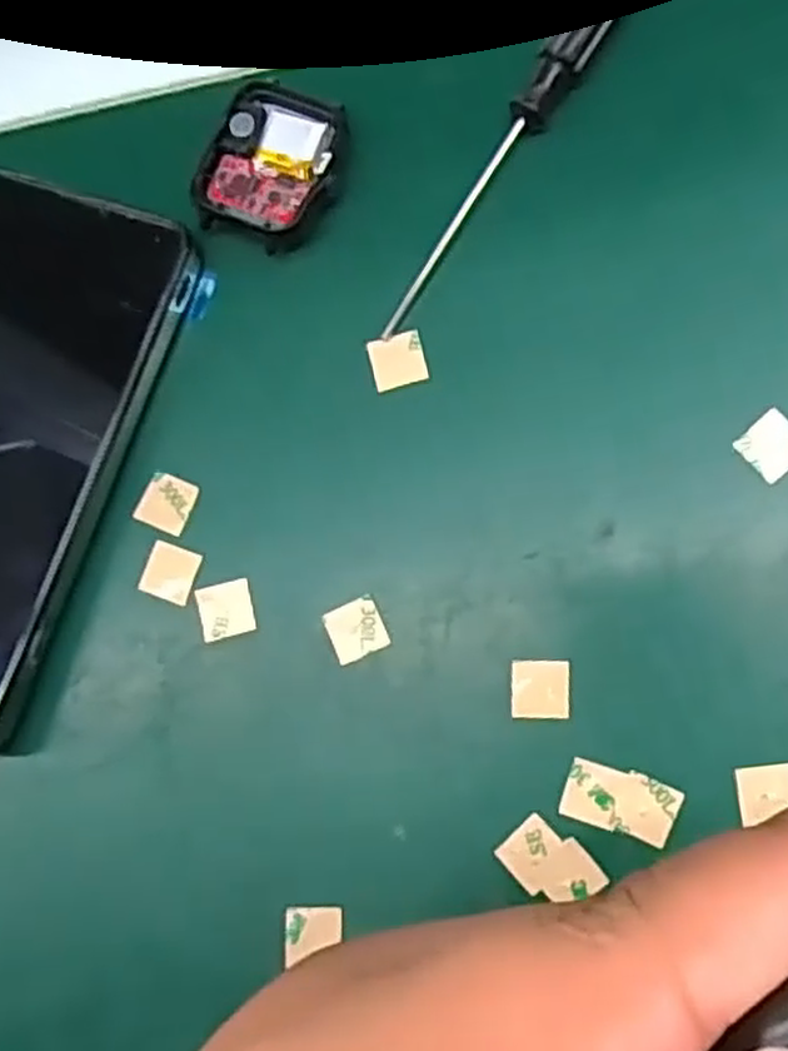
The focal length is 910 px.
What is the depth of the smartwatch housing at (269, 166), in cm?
26.7
